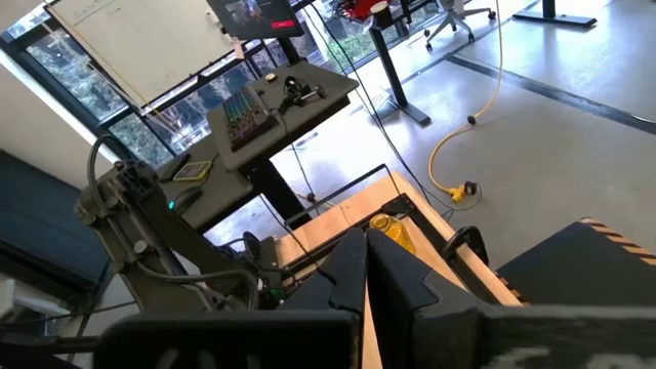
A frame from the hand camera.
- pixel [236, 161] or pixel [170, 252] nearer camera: Pixel [170, 252].
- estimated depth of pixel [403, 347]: 2.6 inches.
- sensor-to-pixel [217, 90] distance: 121.5 inches.
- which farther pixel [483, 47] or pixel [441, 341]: Pixel [483, 47].
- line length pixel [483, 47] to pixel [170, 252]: 120.9 inches.
